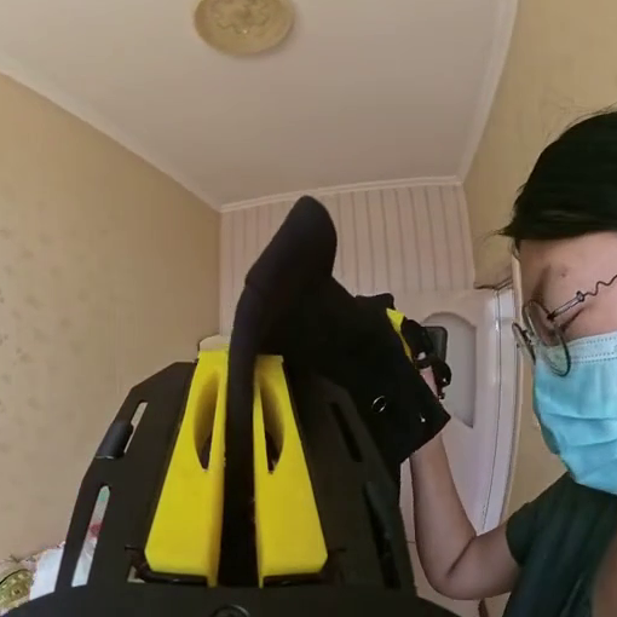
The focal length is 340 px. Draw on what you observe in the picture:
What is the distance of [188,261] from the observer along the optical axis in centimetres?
267.6

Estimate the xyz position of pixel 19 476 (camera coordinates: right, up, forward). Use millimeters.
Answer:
(-1346, -765, 1077)

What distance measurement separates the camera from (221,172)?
268.5 cm

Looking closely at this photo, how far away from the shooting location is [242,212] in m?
3.17

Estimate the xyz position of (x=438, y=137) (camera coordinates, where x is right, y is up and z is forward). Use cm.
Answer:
(95.0, 121.8, 222.0)

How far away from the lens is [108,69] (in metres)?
1.48

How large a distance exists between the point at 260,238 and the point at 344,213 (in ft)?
2.52

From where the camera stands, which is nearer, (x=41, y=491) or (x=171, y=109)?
(x=41, y=491)

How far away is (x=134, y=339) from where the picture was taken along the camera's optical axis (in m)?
2.02

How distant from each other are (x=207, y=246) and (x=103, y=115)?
4.716 feet

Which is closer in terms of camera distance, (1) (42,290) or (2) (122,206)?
(1) (42,290)

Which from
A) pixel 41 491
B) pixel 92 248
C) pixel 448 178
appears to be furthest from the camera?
pixel 448 178

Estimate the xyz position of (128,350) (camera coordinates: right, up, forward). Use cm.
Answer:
(-114.1, -24.7, 194.7)

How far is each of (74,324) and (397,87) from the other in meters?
2.34

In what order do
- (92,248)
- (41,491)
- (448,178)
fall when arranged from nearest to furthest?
(41,491) → (92,248) → (448,178)

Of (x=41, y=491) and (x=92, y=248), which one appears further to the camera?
(x=92, y=248)

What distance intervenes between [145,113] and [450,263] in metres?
2.41

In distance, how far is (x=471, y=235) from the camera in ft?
8.13

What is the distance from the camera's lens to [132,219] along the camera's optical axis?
2.13 metres

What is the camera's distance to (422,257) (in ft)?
8.55

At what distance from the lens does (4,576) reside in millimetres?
710

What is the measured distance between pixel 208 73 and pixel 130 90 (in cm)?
50.6

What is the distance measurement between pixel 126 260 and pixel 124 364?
69.8 cm
